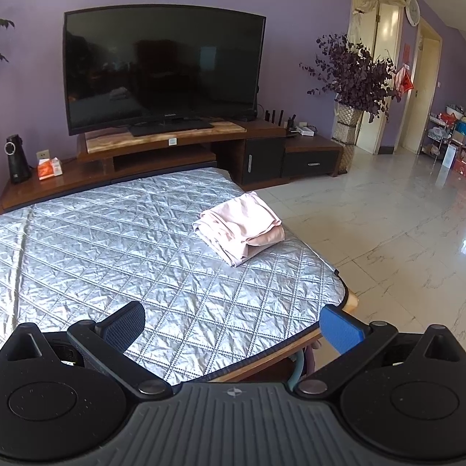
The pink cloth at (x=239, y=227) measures 159 mm across.
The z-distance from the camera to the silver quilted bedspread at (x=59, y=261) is 517 mm.
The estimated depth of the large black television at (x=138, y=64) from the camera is 1066 mm.
